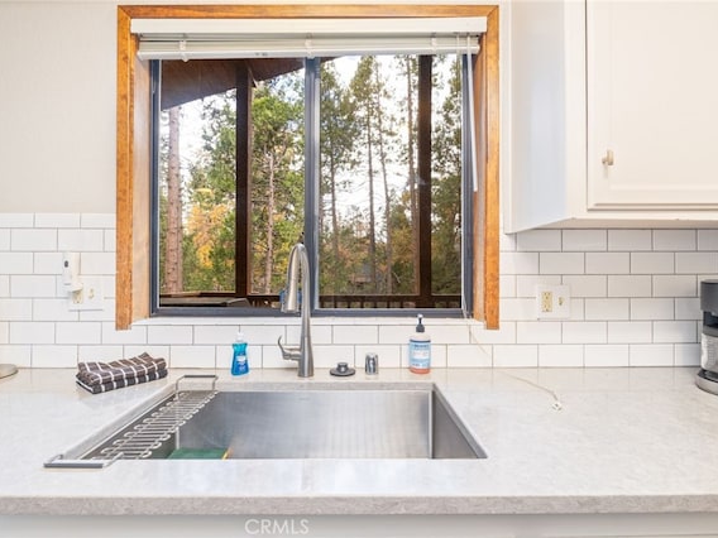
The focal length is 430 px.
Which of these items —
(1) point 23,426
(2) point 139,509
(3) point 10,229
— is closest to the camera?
(2) point 139,509

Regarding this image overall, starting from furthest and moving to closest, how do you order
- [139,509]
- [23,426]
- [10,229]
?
[10,229] > [23,426] > [139,509]

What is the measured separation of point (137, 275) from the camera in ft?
4.86

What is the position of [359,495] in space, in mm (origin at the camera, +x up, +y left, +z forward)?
(-345, -1, 650)

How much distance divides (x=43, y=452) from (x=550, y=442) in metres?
0.95

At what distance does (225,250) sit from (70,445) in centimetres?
93

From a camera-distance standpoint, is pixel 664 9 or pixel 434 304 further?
pixel 434 304

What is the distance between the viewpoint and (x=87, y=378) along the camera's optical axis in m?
1.16

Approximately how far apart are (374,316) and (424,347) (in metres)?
0.24

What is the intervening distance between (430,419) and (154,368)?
832mm

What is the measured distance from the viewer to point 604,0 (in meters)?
1.03

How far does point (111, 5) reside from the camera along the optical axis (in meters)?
1.43

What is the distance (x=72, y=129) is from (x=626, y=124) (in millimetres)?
1658

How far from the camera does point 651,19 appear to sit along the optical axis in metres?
1.04

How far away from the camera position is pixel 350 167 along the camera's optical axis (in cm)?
163

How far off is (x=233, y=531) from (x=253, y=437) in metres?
0.58

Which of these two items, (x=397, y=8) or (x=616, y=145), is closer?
(x=616, y=145)

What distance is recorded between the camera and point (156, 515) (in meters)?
0.67

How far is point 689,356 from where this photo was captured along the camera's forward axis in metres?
1.46

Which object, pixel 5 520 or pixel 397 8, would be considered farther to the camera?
pixel 397 8

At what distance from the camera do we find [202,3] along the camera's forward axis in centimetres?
144

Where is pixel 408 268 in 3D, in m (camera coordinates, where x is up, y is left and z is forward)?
(0.00, -0.19, 1.67)

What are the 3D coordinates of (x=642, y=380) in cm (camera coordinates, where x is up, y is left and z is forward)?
(-33, -85, 128)
